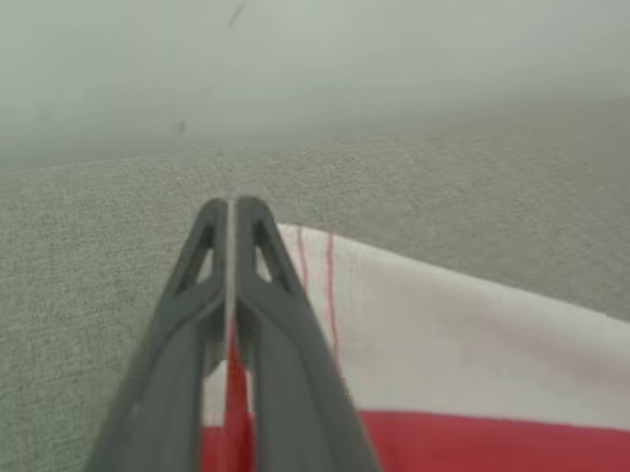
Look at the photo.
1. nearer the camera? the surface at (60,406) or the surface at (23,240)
the surface at (60,406)
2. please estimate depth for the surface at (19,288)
14.9 centimeters
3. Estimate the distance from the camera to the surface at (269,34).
34.8 centimeters
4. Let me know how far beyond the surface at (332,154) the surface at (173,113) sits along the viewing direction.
10.6 centimeters
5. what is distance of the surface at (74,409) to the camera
13.0 centimeters
